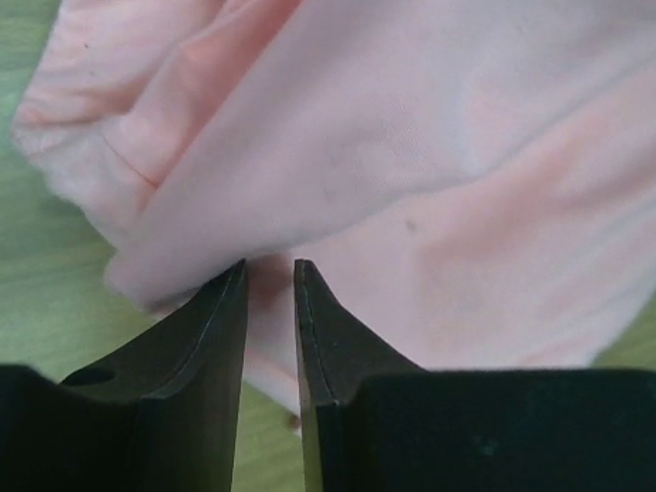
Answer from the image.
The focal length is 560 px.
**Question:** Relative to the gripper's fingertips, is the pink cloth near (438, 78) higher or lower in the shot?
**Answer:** higher

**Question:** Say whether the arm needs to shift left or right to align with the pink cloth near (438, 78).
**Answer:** right

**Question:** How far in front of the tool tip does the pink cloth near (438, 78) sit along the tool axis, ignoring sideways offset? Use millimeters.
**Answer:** 64

